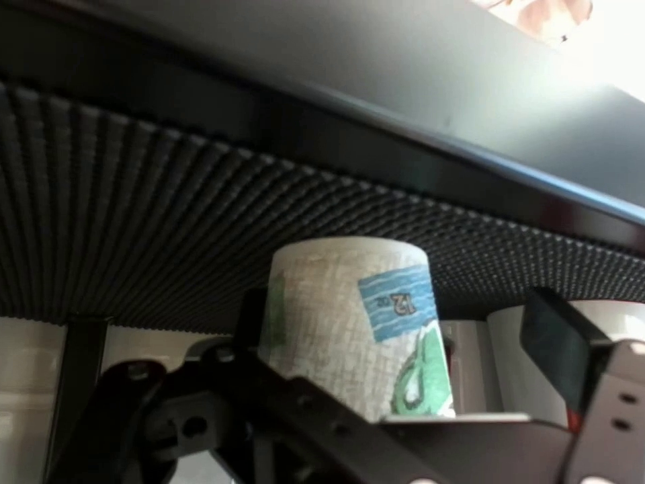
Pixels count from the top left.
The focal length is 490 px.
<question>What's the depth of point <550, 444> in this frame? Measure in inches. Just the number.</question>
<answer>3.5</answer>
<question>What distance separates the patterned paper cup @ <336, 323> from point <170, 435>? Measure in inches. Just the number.</question>
<answer>2.3</answer>
<question>Does the patterned paper cup @ <336, 323> appear closer to the camera than point <619, 290> in this picture? (yes/no)</question>
<answer>Yes.</answer>
<question>Work out how far point <355, 428> is from the camera's viewpoint. Measure in inches. Just the number.</question>
<answer>3.3</answer>
<question>Depth to point <575, 341>, please. Measure in inches. Just the number.</question>
<answer>5.2</answer>
<question>Quick one: depth of point <625, 119>? Measure in inches. Just the number.</question>
<answer>6.2</answer>
